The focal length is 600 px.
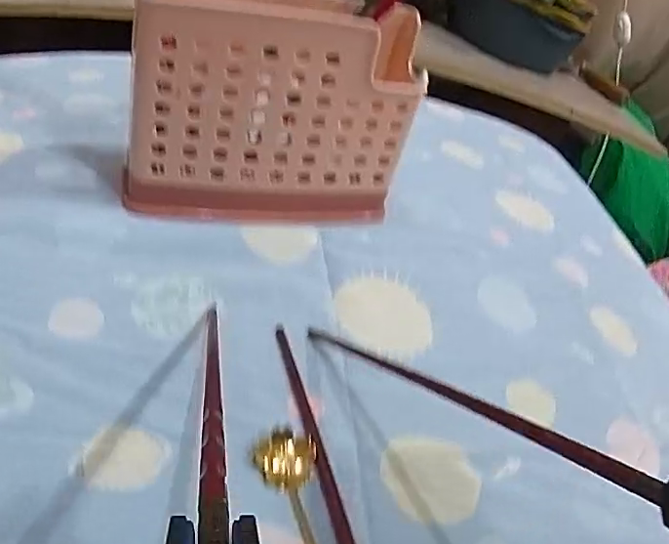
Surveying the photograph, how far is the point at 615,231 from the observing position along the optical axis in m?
0.58

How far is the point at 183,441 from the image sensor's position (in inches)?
10.03

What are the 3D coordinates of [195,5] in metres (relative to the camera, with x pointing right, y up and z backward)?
(-0.067, 0.146, -0.296)

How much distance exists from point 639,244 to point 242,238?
916mm

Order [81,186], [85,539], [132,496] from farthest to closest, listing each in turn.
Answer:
[81,186] → [132,496] → [85,539]

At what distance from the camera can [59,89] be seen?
0.49 m

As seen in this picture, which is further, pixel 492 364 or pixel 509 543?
pixel 492 364

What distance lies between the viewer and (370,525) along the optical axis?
250 millimetres

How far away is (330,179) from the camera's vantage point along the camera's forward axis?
0.41 metres

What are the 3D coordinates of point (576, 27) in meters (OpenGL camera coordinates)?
(0.381, 0.379, -0.814)

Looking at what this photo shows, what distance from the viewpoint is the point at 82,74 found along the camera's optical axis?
0.53 m

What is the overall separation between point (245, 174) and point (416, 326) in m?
0.14

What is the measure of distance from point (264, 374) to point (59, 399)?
104 mm

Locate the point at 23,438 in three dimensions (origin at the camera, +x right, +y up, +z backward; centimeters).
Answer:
(-13.6, -7.1, -23.0)

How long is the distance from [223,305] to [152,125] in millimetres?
118

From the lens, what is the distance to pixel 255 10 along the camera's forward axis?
306mm

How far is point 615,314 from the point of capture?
0.45 m

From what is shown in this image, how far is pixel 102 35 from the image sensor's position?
25.27 inches

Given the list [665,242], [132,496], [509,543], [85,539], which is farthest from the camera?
[665,242]

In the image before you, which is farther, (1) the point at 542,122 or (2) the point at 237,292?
(1) the point at 542,122

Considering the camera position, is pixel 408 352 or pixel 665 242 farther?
pixel 665 242

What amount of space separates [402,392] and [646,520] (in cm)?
16.9

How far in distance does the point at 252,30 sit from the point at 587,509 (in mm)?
317
